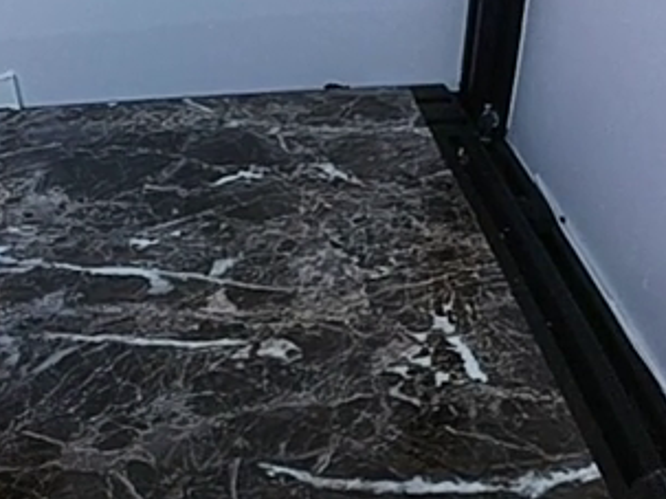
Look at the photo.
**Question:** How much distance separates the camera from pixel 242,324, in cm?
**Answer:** Depth: 30.5 cm.

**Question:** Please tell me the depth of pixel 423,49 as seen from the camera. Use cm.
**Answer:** Roughly 50.2 cm from the viewpoint.

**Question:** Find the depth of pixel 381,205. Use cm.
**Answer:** Its depth is about 37.2 cm.

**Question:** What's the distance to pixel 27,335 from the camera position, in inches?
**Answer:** Pixel 27,335 sits about 11.5 in away.

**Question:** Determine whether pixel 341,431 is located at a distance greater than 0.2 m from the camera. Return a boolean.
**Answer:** True

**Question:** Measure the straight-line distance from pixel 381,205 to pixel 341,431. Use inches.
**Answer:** They're about 5.5 in apart.

